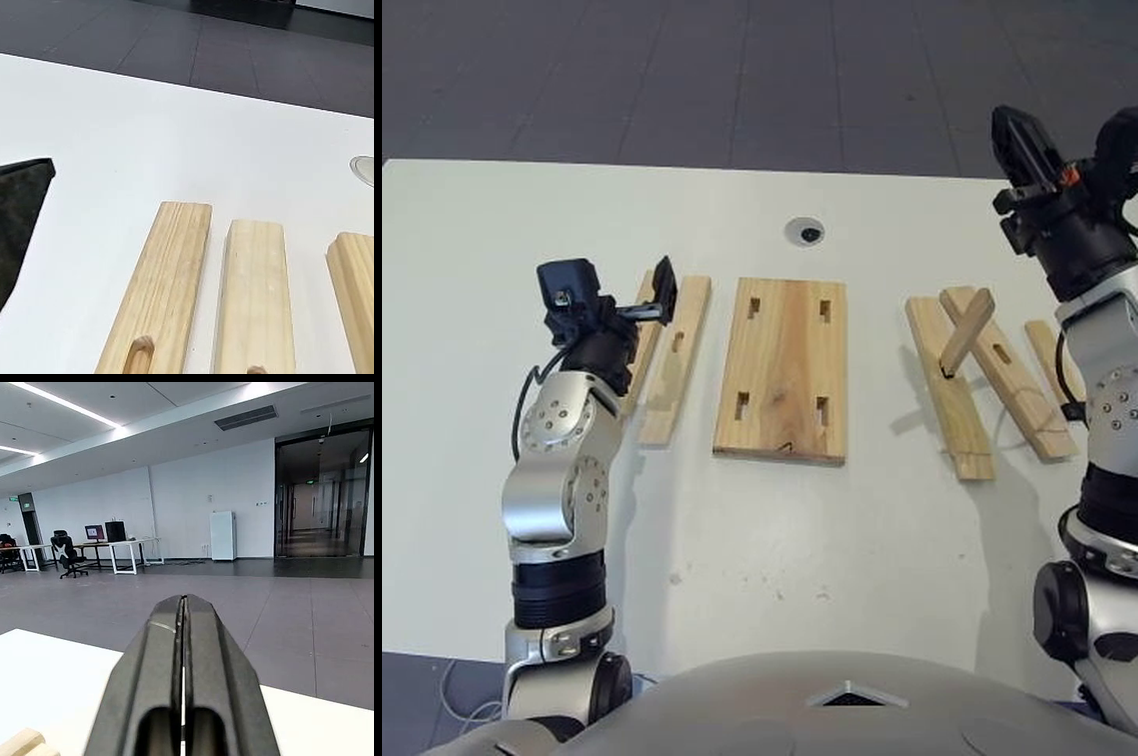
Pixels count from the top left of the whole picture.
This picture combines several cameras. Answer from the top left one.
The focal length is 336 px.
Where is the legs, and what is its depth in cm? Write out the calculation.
Position in the image: (251, 313)
Edge pixels: (218, 316), (291, 316)
Size in pixels = 291 - 218 = 73 px
Real size ≈ 4.0 cm
Depth = focal length * real size / size in pixels = 336 * 4.0 / 73 = 18.4 cm
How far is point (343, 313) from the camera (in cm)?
21.0
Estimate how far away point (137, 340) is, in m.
0.166
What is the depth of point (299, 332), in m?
0.198
